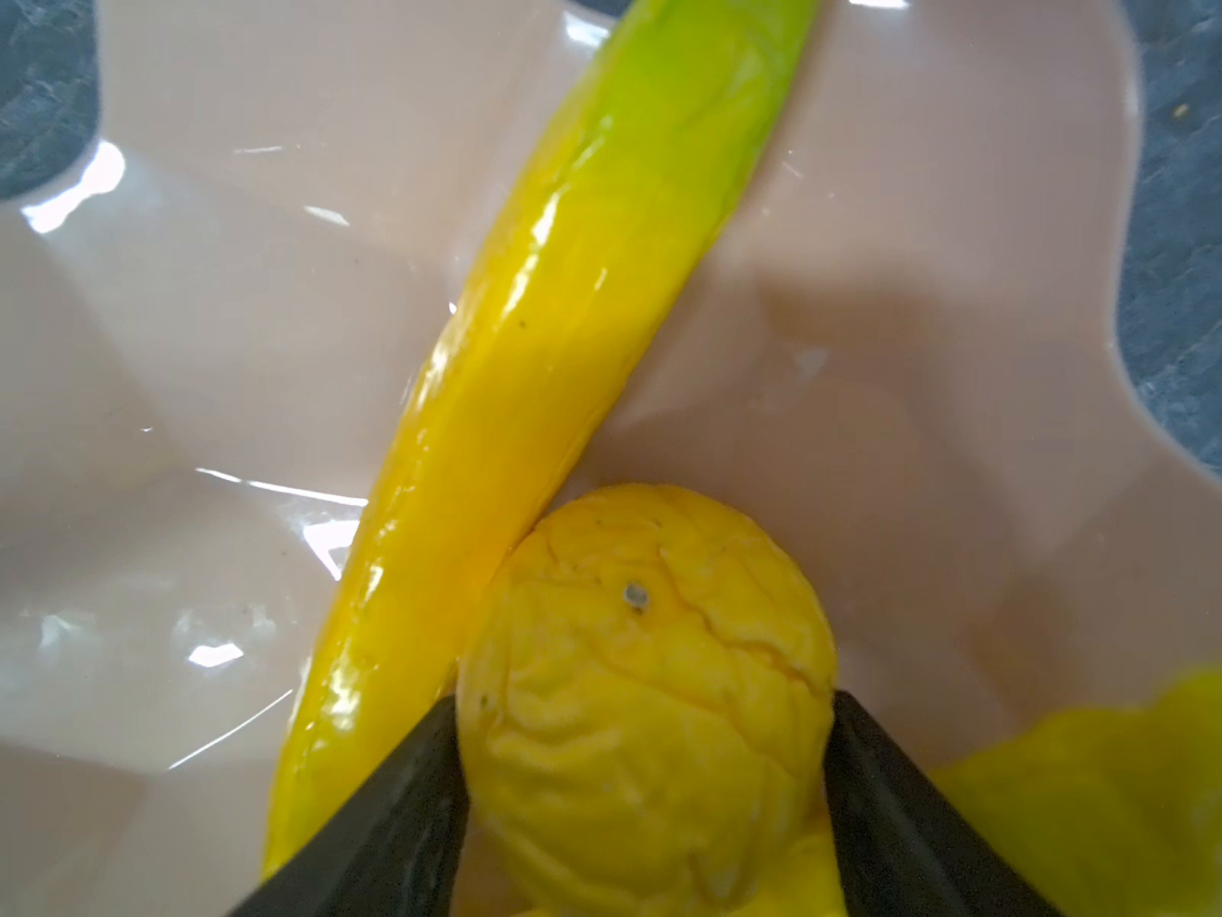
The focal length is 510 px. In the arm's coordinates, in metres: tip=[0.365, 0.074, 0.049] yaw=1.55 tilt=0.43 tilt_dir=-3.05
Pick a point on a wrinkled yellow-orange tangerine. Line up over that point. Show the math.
Wrinkled yellow-orange tangerine: at (640, 699)
Spot straight below the gripper: (651, 738)
Gap right in the picture ≈ 0.000 m
Gap up in the picture ≈ 0.018 m
Picture right, in the arm's axes = (cos(yaw), sin(yaw)) = (cos(1.55), sin(1.55)) = (0.021, 1.000)
Picture up, in the arm's axes = (-sin(yaw), cos(yaw)) = (-1.000, 0.021)
Move = gap right × picture right + gap up × picture up = 0.000 × (0.021, 1.000) + 0.018 × (-1.000, 0.021) = (-0.018, 0.000) m
New position = tip + move = (0.365, 0.074) + (-0.018, 0.000) = (0.347, 0.074) m
Distance to move = √((-0.018)² + 0.000²) = 0.018 m
Lined up before the move (within 0.02 m)? 0.018 < 0.02, so yes
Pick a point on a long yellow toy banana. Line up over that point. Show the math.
Long yellow toy banana: at (530, 380)
Spot straight below the gripper: (651, 738)
Gap right in the picture ≈ -0.018 m
Gap up in the picture ≈ 0.061 m
Picture right, in the arm's axes = (cos(yaw), sin(yaw)) = (cos(1.55), sin(1.55)) = (0.021, 1.000)
Picture up, in the arm's axes = (-sin(yaw), cos(yaw)) = (-1.000, 0.021)
Move = gap right × picture right + gap up × picture up = -0.018 × (0.021, 1.000) + 0.061 × (-1.000, 0.021) = (-0.061, -0.017) m
New position = tip + move = (0.365, 0.074) + (-0.061, -0.017) = (0.304, 0.057) m
Distance to move = √((-0.061)² + (-0.017)²) = 0.063 m
Lined up before the move (within 0.02 m)? 0.063 ≥ 0.02, so no
